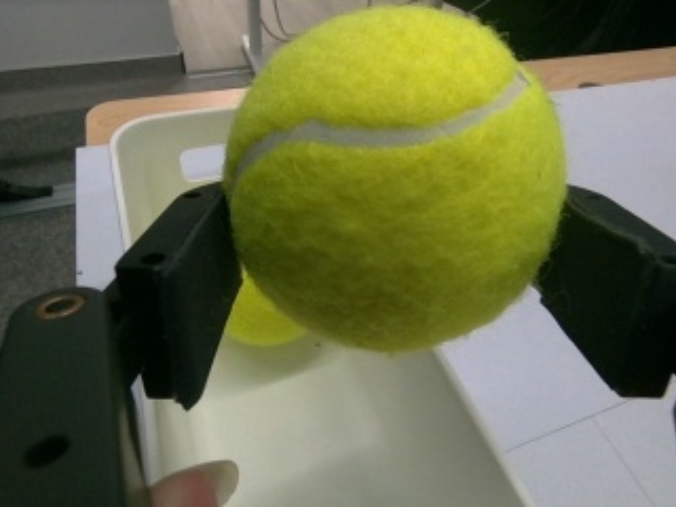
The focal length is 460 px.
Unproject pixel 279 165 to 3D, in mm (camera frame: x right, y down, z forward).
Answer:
(-8, -12, 64)

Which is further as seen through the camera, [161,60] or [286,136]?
[161,60]

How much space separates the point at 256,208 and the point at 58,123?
1.712 m

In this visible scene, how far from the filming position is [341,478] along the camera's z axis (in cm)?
21.2

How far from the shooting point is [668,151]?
42.1cm

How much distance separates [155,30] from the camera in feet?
5.273

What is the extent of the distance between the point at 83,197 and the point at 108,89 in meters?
1.536

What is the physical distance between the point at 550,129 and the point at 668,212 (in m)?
0.379

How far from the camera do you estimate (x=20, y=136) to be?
1424mm

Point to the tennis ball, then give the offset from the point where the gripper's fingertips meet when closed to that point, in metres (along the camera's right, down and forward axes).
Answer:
[396, 180], offset (-0.002, -0.005, -0.049)

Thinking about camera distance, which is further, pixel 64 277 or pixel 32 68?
pixel 32 68

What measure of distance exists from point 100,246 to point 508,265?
0.963 feet

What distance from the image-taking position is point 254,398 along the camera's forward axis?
239 millimetres

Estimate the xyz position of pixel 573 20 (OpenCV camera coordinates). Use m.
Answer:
(0.825, -0.818, 1.561)

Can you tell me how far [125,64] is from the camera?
163.0cm

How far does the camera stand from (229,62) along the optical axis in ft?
5.952

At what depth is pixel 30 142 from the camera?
55.48 inches

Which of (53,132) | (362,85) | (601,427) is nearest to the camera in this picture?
(362,85)
